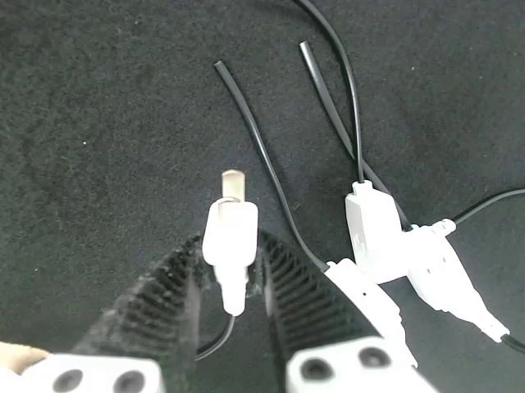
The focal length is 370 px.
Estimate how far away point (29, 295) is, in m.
0.197
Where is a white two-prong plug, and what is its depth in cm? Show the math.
Location: (232, 226)
Edges: (203, 237), (256, 247)
Size in pixels = √((256 - 203)² + (247 - 237)²) = 54 px
Real size ≈ 1.8 cm
Distance from the camera = focal length × real size / size in pixels = 370 × 1.8 / 54 = 12.3 cm
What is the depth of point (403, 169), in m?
0.220
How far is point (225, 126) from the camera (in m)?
0.191
